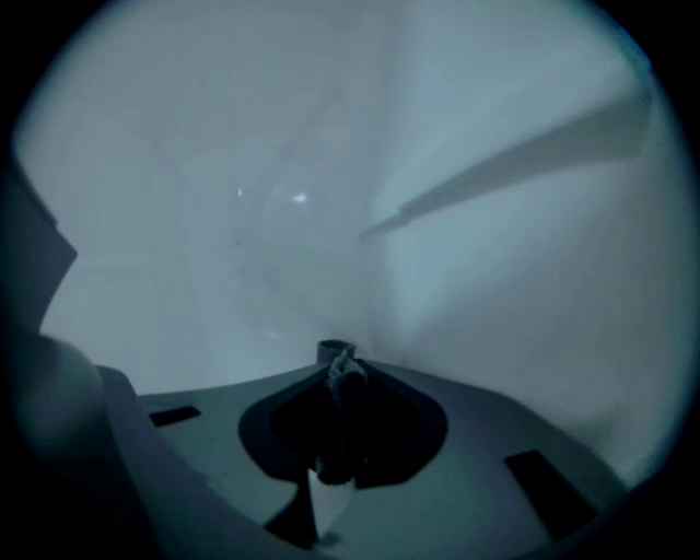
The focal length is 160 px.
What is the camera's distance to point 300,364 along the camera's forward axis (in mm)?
135

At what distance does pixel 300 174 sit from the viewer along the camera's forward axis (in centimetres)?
11.8

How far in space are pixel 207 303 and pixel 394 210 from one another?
0.18 m

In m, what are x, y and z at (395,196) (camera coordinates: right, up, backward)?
(0.038, 0.071, -0.131)

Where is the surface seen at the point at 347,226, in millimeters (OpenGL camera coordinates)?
(-3, 42, -131)

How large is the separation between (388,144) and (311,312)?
0.533 ft

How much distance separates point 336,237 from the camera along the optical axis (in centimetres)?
13.1

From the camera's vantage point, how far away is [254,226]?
0.12 meters

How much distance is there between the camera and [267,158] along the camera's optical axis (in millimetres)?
110

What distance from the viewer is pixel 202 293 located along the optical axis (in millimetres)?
115

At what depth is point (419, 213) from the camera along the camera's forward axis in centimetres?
12.3

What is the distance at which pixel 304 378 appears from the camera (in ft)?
0.24

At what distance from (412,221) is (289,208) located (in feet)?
0.33

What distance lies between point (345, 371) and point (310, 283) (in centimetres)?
7.1
